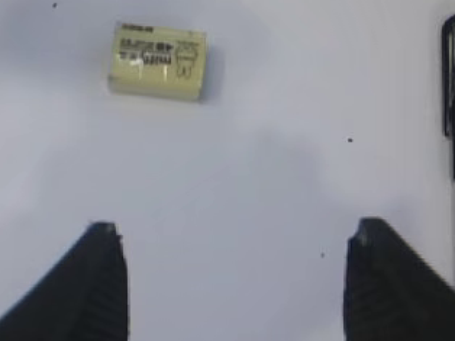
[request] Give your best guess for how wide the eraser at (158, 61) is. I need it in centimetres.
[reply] 3.1cm
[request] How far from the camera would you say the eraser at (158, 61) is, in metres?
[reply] 0.242m
